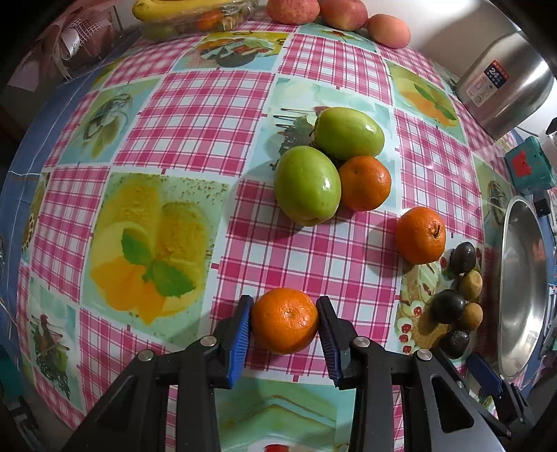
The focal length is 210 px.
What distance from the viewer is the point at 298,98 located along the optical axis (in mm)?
157

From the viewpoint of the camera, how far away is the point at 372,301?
0.441ft

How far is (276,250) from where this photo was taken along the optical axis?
0.444 feet

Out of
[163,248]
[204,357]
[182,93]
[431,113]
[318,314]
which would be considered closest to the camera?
[204,357]

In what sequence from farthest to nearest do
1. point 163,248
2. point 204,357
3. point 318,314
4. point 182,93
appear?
1. point 182,93
2. point 163,248
3. point 318,314
4. point 204,357

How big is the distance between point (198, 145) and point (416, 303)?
208 mm

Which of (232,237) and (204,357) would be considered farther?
(232,237)

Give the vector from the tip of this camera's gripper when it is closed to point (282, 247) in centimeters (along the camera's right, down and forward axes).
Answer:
(0.0, -3.3, 0.5)

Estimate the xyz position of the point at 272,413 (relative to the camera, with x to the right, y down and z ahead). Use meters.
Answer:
(-0.007, 0.117, 0.114)

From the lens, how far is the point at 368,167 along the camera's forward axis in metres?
0.12

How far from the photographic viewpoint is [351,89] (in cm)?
16.4

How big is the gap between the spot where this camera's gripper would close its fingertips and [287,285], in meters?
0.01

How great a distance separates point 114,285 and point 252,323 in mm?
113

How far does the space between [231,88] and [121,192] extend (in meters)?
0.13

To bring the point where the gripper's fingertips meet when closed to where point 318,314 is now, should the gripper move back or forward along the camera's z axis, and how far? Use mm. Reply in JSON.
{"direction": "back", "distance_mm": 25}

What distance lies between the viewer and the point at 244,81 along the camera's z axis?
156mm

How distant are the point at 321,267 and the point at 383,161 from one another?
104 millimetres

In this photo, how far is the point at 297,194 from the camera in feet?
0.36

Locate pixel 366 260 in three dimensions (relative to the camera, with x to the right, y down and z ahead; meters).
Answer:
(0.058, 0.011, 0.139)

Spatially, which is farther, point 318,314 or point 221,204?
point 221,204

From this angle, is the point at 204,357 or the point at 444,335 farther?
the point at 444,335

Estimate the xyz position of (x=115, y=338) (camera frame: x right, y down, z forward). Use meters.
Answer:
(-0.127, 0.071, 0.114)

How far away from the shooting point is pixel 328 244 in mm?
138

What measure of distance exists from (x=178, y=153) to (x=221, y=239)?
0.08m

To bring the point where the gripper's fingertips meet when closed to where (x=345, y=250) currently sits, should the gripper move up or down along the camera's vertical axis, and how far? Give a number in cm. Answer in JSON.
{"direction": "up", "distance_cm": 3.1}

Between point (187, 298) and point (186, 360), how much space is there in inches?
2.78

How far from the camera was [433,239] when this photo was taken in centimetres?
11.2
